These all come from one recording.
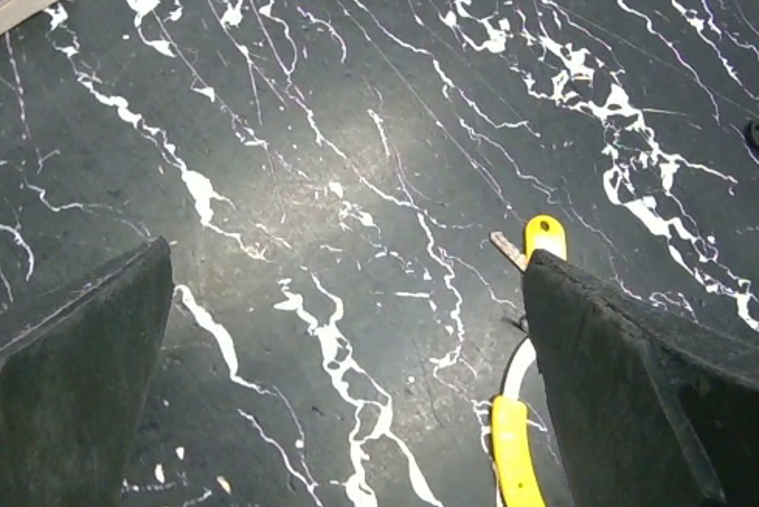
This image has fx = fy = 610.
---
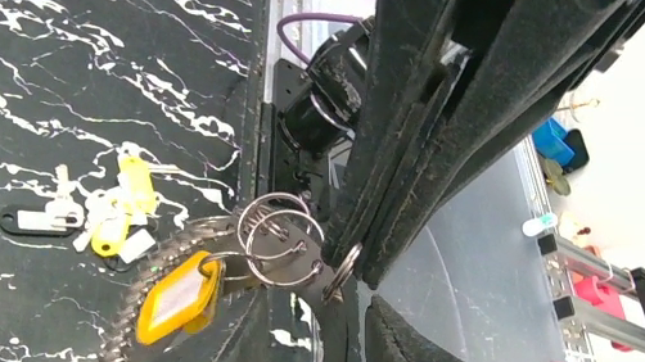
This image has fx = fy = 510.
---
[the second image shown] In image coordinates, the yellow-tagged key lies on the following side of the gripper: left.
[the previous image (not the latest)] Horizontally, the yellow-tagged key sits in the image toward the right.
